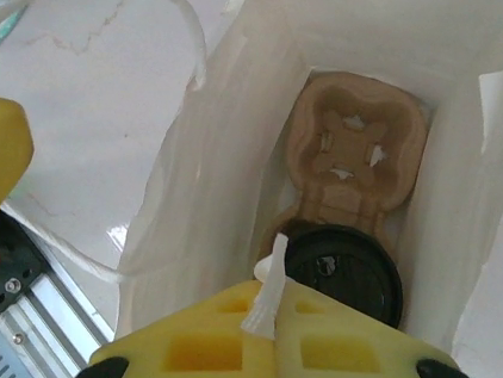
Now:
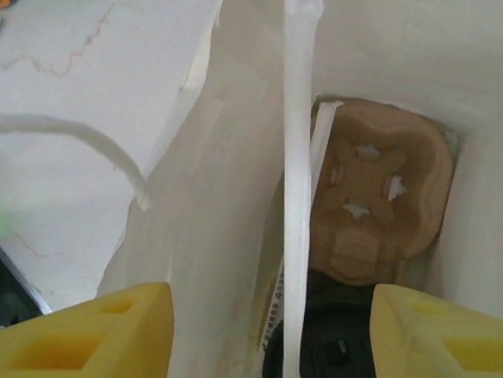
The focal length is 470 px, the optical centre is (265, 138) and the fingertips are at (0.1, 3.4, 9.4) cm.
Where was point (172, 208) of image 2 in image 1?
[205, 114]
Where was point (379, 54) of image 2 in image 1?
[368, 9]
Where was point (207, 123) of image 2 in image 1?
[234, 51]
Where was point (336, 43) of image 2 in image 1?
out of view
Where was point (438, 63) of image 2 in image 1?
[413, 16]
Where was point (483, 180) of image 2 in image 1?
[448, 131]
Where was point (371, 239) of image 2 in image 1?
[354, 193]
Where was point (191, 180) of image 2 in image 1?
[218, 98]
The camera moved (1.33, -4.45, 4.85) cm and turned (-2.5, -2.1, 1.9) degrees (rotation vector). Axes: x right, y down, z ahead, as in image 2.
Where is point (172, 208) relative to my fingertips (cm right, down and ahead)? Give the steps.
Match in image 1: (205, 114)
Lens distortion: small
Without the rotation = (205, 114) rotated by (2.5, 2.1, -1.9) degrees = (221, 95)
Shift in y = 95 - 208 = -113 px
Pixels from centre = 95 - 138 = -43 px
Depth = (focal length * move down - pixels from centre * move ahead) / shift = (470 * (-4.45) - (-43) * 4.85) / (-113) = (-2091.5 - (-208.55)) / (-113) = -1882.95 / (-113) = 16.7 cm
Right of the camera = (x - centre x) * depth / focal length = (172 - 265) * 16.7 / 470 = -3.3 cm
Down from the camera = (y - centre y) * depth / focal length = (208 - 138) * 16.7 / 470 = 2.5 cm
Offset = (right, down, depth) - fingertips = (-3.3, 2.5, 16.7) - (0.1, 3.4, 9.4) = (-3.4, -0.9, 7.3) cm
Between the fingers? no
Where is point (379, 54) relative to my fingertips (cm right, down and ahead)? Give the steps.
Match in image 1: (368, 9)
Lens distortion: small
Without the rotation = (368, 9) rotated by (2.5, 2.1, -1.9) degrees = (383, -18)
Shift in y = -18 - 54 = -72 px
Pixels from centre = -18 - 138 = -156 px
Depth = (focal length * move down - pixels from centre * move ahead) / shift = (470 * (-4.45) - (-156) * 4.85) / (-72) = (-2091.5 - (-756.6)) / (-72) = -1334.9 / (-72) = 18.5 cm
Right of the camera = (x - centre x) * depth / focal length = (379 - 265) * 18.5 / 470 = 4.5 cm
Down from the camera = (y - centre y) * depth / focal length = (54 - 138) * 18.5 / 470 = -3.3 cm
Offset = (right, down, depth) - fingertips = (4.5, -3.3, 18.5) - (0.1, 3.4, 9.4) = (4.4, -6.7, 9.1) cm
Between the fingers? no
